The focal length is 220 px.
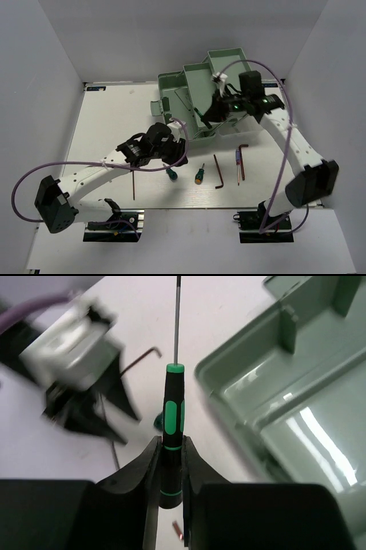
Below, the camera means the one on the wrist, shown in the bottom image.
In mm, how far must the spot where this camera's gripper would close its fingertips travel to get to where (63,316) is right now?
119

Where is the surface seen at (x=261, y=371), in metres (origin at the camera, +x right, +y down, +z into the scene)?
(0.143, -0.081, 0.410)

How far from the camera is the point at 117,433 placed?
275mm

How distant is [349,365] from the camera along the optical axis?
0.352 m

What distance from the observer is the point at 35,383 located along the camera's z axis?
0.217 metres

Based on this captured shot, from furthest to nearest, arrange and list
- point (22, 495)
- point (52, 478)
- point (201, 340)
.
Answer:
1. point (52, 478)
2. point (201, 340)
3. point (22, 495)

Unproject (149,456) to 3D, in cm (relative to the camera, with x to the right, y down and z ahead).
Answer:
(-1.6, 1.9, 10.5)

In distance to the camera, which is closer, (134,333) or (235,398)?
(235,398)

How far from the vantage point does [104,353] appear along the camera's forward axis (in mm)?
177

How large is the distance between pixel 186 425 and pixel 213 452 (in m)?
0.074

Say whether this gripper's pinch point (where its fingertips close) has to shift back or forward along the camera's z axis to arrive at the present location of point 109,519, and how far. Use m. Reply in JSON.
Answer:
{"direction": "back", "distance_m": 0.103}

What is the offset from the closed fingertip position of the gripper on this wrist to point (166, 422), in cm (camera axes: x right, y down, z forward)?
(-0.3, -1.3, -2.2)

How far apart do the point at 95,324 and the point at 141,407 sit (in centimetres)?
33.8

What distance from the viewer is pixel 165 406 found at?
0.415ft

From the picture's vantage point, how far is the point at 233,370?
1.316ft

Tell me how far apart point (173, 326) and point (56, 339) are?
1.298ft

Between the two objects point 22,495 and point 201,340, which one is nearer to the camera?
point 22,495

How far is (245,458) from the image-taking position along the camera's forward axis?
0.390 m

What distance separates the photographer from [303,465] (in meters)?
0.354

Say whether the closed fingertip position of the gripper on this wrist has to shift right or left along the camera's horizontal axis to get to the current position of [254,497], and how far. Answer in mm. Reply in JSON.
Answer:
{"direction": "right", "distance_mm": 17}

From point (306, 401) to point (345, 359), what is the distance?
8.8cm

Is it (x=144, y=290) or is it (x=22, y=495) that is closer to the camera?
(x=22, y=495)

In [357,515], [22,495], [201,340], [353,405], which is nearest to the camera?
[22,495]

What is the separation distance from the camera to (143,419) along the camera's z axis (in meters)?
0.488

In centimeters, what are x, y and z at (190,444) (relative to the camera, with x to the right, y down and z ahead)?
(0.4, 1.6, 12.8)

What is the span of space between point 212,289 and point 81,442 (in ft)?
1.532

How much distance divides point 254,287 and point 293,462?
35.3 cm
